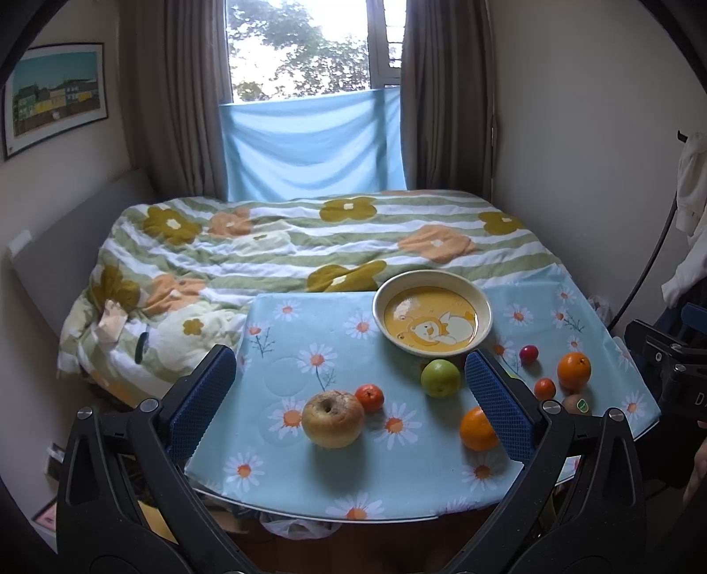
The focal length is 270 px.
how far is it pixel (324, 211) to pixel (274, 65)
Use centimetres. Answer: 100.1
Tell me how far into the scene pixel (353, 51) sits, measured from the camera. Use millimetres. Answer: 1240
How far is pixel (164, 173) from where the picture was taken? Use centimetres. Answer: 128.2
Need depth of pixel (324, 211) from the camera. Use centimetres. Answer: 123.9
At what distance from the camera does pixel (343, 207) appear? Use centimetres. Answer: 124.9
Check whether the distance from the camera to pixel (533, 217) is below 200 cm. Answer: Yes.
